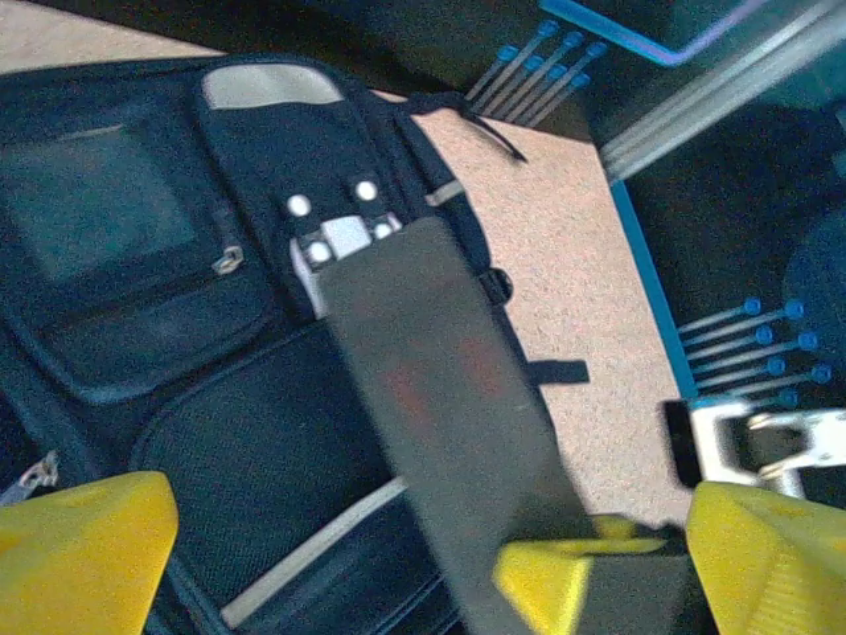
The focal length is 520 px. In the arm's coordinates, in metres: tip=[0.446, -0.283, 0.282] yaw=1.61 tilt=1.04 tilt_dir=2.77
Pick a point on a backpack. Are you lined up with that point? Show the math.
Backpack: at (180, 195)
Spot straight below the gripper: (201, 534)
Offset right in the image ≈ -0.042 m
Offset up in the image ≈ 0.180 m
Image right, in the arm's axes = (cos(yaw), sin(yaw)) = (cos(1.61), sin(1.61)) = (-0.039, 0.999)
Image up, in the arm's axes = (-sin(yaw), cos(yaw)) = (-0.999, -0.039)
Move = offset right × image right + offset up × image up = -0.042 × (-0.039, 0.999) + 0.180 × (-0.999, -0.039) = (-0.178, -0.049) m
Goal = tip + move = (0.446, -0.283) + (-0.178, -0.049) = (0.268, -0.332) m
Length of the move = √((-0.178)² + (-0.049)²) = 0.185 m
Lined up (within 0.02 m)? 0.185 ≥ 0.02, so no
